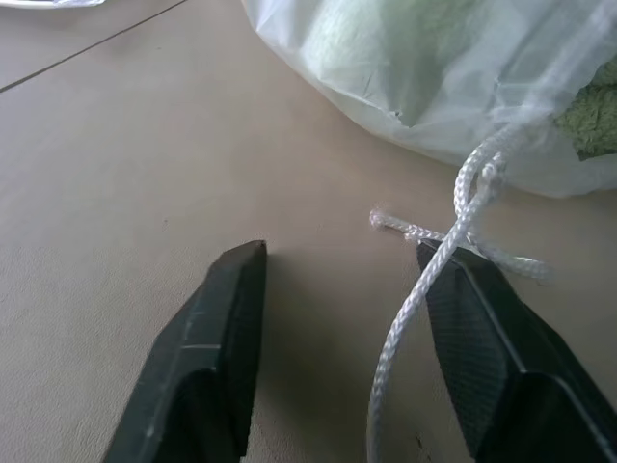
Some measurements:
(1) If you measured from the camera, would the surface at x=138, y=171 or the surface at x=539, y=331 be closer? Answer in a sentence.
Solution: Between the surface at x=138, y=171 and the surface at x=539, y=331, the one closer to the camera is the surface at x=539, y=331.
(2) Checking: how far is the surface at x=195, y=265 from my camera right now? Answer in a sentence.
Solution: The estimated depth of the surface at x=195, y=265 from the camera is 98 millimeters.
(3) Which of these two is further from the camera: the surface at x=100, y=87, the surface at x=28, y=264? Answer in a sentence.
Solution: From the camera's viewpoint, the farther of the surface at x=100, y=87 and the surface at x=28, y=264 is the surface at x=100, y=87.
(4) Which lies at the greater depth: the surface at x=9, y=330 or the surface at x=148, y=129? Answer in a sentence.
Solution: From the camera's viewpoint, the farther of the surface at x=9, y=330 and the surface at x=148, y=129 is the surface at x=148, y=129.
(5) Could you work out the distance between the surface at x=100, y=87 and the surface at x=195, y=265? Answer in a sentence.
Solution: A straight line from the surface at x=100, y=87 to the surface at x=195, y=265 would be 68 millimeters long.
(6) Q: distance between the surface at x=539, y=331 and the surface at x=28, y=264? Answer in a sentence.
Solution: The straight-line distance between the surface at x=539, y=331 and the surface at x=28, y=264 is 116 millimeters.
